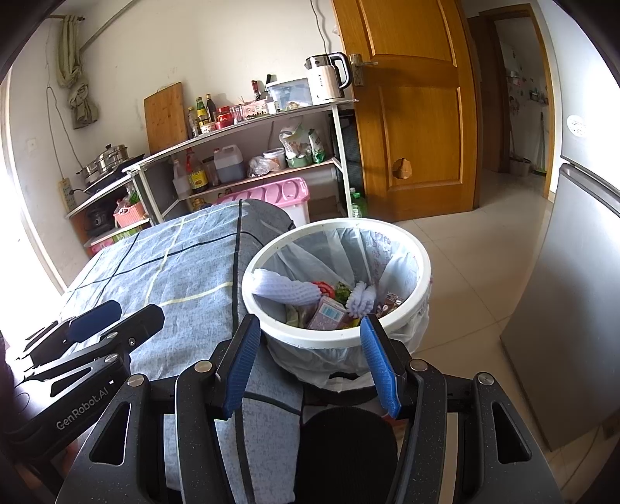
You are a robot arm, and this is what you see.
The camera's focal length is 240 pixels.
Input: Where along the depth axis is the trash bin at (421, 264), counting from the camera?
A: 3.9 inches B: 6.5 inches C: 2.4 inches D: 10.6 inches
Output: D
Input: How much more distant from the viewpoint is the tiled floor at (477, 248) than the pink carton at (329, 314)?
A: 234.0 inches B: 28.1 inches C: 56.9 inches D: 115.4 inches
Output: B
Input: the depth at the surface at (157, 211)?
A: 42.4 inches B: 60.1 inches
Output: A
